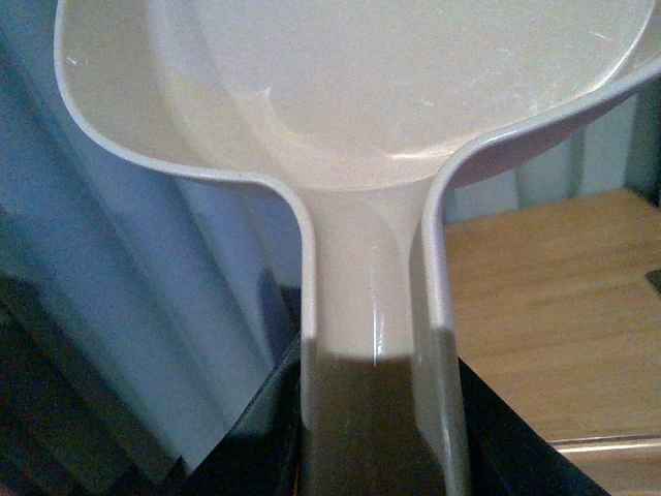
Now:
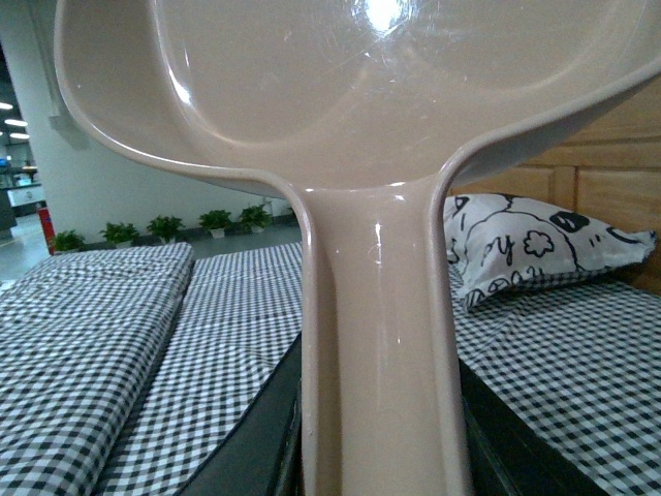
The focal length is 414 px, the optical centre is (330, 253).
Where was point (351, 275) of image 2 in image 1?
moved
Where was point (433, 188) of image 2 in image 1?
moved
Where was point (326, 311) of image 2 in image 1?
moved
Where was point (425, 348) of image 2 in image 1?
moved
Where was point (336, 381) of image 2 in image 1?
moved
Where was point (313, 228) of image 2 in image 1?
moved
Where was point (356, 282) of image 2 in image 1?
moved
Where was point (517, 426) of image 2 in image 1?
on the gripper
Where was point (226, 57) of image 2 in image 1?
out of view
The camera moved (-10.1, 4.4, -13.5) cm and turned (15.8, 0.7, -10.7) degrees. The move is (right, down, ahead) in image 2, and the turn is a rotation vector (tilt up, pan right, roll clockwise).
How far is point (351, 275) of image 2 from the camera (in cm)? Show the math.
Same point in image 1: it moved, so can't triangulate
Depth by eye ≈ 9.1 cm
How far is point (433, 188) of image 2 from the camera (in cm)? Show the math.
Same point in image 1: it moved, so can't triangulate
Depth by eye ≈ 8.5 cm
